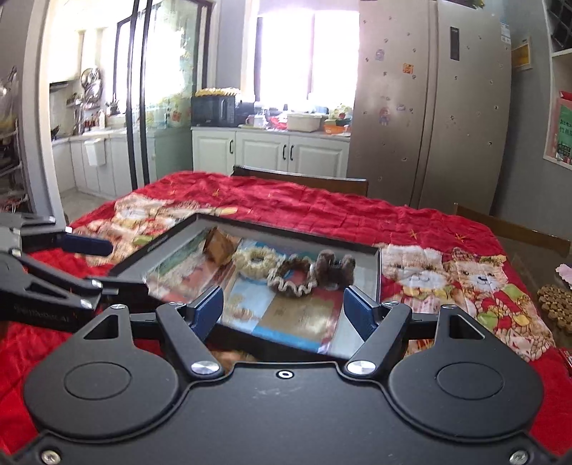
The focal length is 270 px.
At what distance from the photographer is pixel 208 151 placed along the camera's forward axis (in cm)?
211.4

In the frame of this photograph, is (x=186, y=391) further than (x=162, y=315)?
No

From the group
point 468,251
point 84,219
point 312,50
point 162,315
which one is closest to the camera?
point 162,315

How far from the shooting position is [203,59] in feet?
6.83

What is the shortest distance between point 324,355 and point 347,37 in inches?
91.88

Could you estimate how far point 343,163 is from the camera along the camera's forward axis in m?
1.77

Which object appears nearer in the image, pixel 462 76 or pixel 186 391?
pixel 186 391

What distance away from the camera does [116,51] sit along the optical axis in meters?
2.56

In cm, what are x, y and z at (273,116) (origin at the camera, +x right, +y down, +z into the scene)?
(-9.2, -89.5, 205.8)

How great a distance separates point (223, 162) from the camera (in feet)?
6.90

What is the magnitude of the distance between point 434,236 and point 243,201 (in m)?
0.42

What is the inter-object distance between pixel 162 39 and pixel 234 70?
29.74 inches

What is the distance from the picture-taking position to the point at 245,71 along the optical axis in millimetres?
2110

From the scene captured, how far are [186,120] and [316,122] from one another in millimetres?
1188

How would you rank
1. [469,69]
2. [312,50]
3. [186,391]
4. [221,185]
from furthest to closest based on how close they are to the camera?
1. [312,50]
2. [469,69]
3. [221,185]
4. [186,391]

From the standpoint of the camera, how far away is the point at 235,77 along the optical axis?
2161mm

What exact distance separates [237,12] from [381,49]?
162.5 cm

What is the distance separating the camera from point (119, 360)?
50 mm

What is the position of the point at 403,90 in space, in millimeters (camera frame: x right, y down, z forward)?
(618, -700, 1155)

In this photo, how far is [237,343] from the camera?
0.750ft

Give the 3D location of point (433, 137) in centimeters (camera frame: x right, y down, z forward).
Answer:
(78.7, -46.5, 119.3)

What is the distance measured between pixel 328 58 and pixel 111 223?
6.987 feet
